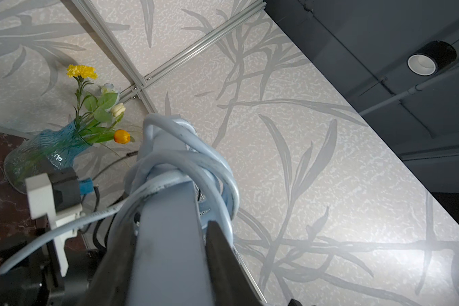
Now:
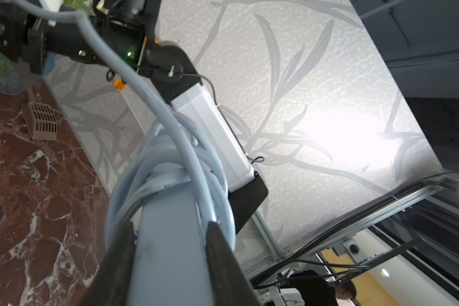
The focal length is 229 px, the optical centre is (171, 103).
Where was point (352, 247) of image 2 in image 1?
out of view
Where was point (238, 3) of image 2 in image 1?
[243, 106]
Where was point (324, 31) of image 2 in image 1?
[329, 130]
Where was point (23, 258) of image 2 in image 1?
out of view
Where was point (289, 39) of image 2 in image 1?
[296, 137]
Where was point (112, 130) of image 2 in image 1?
hidden
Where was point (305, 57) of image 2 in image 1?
[316, 155]
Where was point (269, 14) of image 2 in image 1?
[272, 115]
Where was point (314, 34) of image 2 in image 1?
[320, 132]
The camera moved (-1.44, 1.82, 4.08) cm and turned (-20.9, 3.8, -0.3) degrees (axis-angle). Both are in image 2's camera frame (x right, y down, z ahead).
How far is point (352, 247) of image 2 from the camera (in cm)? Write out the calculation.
Same point in image 1: out of view, so can't triangulate
Depth ≈ 71.2 cm
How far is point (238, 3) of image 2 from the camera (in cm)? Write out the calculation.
Same point in image 1: (243, 106)
Lens distortion: small, but non-square pixels can throw off triangulation
Depth ≈ 75.4 cm
